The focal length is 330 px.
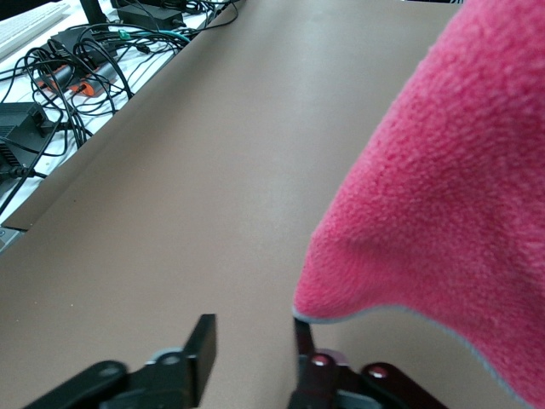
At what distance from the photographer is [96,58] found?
691mm

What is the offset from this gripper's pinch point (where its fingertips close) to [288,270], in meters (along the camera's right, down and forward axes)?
(0.025, 0.008, 0.207)

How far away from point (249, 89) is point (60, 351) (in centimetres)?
54.6

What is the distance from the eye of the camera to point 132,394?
10.5 cm

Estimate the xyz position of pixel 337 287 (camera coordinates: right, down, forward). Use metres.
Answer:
(0.026, 0.034, 0.139)

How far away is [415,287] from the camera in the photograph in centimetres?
13.6

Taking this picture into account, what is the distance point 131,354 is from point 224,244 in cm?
14.8

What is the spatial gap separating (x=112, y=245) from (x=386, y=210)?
368 millimetres

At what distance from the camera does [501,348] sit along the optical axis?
4.95 inches

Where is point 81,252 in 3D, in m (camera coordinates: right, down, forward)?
(-0.231, 0.053, 0.390)

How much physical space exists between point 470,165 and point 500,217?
0.85 inches

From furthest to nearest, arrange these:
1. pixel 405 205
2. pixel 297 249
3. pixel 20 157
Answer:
1. pixel 20 157
2. pixel 297 249
3. pixel 405 205

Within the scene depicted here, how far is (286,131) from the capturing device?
1.850 feet

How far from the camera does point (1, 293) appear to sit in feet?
1.161

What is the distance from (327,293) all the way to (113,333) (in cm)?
27.0

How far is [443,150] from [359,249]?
0.159ft

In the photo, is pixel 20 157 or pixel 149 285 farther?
pixel 20 157

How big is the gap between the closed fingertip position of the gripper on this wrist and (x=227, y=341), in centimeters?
16.9

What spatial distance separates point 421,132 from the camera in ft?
0.335

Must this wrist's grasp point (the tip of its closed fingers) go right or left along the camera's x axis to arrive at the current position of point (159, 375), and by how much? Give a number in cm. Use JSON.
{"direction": "left", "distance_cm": 2.7}

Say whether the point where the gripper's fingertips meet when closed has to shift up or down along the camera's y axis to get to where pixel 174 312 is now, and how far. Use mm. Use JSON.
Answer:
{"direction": "down", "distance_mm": 44}

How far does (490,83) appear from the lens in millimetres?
85

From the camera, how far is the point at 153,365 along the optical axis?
114 mm

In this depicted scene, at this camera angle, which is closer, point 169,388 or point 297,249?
point 169,388

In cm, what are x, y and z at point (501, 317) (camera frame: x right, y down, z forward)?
(8.4, 4.1, 12.1)

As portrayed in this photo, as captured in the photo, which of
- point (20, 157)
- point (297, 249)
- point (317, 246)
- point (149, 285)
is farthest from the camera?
point (20, 157)
